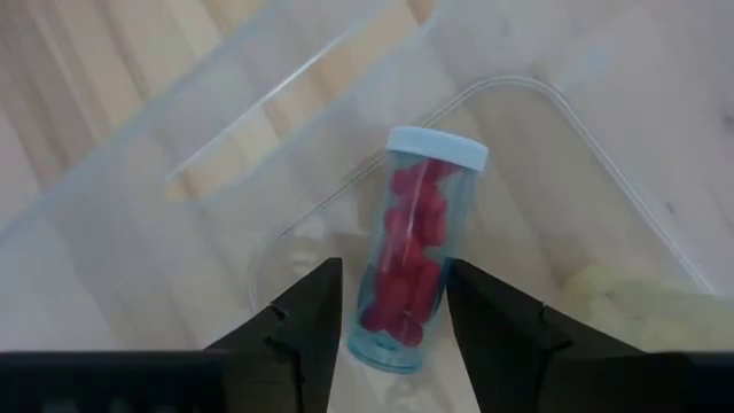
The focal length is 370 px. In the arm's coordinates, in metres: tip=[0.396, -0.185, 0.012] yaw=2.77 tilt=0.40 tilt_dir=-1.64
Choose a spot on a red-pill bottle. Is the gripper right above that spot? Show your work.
Red-pill bottle: at (414, 248)
Where the gripper would land: (400, 272)
Error right in the picture ≈ 0.003 m
Error up in the picture ≈ 0.008 m
Picture right, in the arm's axes = (cos(yaw), sin(yaw)) = (cos(2.77), sin(2.77)) = (-0.932, 0.363)
Picture up, in the arm's axes = (-sin(yaw), cos(yaw)) = (-0.363, -0.932)
Move = error right × picture right + error up × picture up = 0.003 × (-0.932, 0.363) + 0.008 × (-0.363, -0.932) = (-0.006, -0.006) m
Target = tip + move = (0.396, -0.185) + (-0.006, -0.006) = (0.390, -0.191) m
Distance to move = √((-0.006)² + (-0.006)²) = 0.008 m
Lined up (within 0.02 m)? 0.008 < 0.02, so yes
